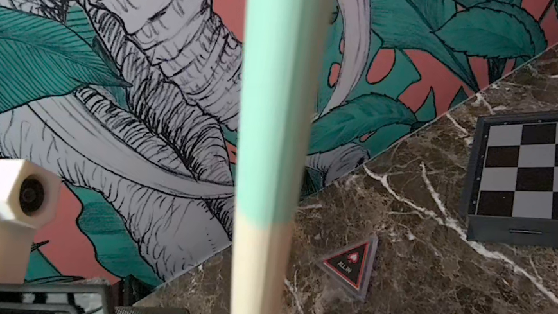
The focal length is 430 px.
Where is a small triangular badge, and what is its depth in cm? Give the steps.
Pixel: (347, 264)
Endpoints: (347, 248), (366, 291)
Apparent span = √((366 − 347)² + (291 − 248)²) = 47 px
True span ≈ 4.6 cm
Distance from the camera = focal length × true span ÷ apparent span = 430 × 4.6 ÷ 47 = 42.1 cm
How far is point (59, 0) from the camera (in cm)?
43.6
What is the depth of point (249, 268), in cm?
6.8
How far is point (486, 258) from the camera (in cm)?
39.1
